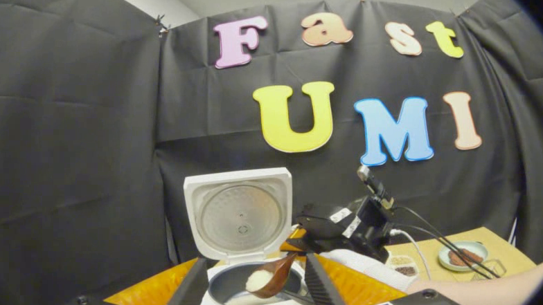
Prompt: Work out how far the spot at (x=131, y=295) is from the camera's viewpoint. Use centimetres. A rough figure will do.
Response: 7 centimetres

Prompt: What's the distance to the spot at (x=341, y=67) from the camera position? Use centimetres. A rough figure will do.
Response: 93 centimetres

Prompt: Measure the spot at (x=113, y=261) to the spot at (x=131, y=295), straight line. Use centimetres. A rough figure will do.
Response: 84 centimetres

Prompt: Judging from the image, how far is the spot at (x=281, y=191) from the spot at (x=225, y=119)? Use centimetres. A rough figure will do.
Response: 58 centimetres

